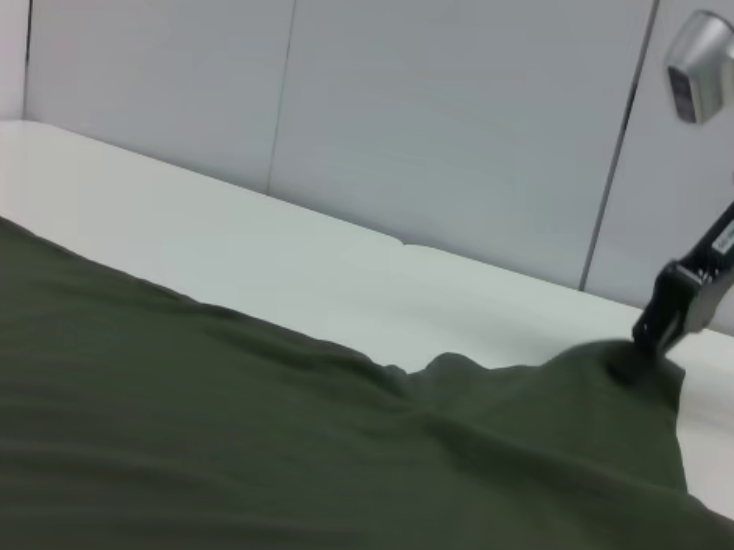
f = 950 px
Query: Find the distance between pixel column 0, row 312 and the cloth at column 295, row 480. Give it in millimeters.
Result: In the real scene, pixel column 0, row 312 and the cloth at column 295, row 480 are separated by 257 mm, point to point.
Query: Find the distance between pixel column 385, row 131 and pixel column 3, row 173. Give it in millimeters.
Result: In the real scene, pixel column 385, row 131 and pixel column 3, row 173 are separated by 388 mm, point to point.
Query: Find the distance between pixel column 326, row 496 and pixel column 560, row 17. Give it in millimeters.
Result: In the real scene, pixel column 326, row 496 and pixel column 560, row 17 are separated by 561 mm, point to point.
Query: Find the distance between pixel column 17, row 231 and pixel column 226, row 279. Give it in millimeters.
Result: In the real scene, pixel column 17, row 231 and pixel column 226, row 279 are separated by 177 mm, point to point.
